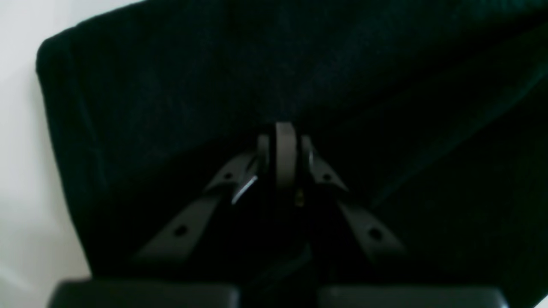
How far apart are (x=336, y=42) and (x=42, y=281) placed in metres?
0.225

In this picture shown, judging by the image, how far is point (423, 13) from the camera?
14.0 cm

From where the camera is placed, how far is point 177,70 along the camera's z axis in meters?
0.138

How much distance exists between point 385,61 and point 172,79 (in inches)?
5.16

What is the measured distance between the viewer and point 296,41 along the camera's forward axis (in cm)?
13.7

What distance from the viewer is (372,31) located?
139 millimetres

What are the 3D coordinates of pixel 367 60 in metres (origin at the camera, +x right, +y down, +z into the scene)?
(0.055, -0.060, 0.143)

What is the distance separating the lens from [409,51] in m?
0.145

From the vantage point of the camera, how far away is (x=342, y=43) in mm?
138

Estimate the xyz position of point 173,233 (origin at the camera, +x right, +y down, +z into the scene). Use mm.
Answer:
(-28, 21, 62)

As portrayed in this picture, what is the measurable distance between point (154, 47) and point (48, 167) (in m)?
0.097

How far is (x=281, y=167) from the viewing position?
99mm

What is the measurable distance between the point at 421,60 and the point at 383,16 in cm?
3.7

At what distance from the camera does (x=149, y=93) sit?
5.25 inches

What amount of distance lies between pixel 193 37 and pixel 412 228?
0.170 m

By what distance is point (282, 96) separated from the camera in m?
0.137

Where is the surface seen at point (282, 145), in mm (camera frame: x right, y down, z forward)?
(2, -5, 99)
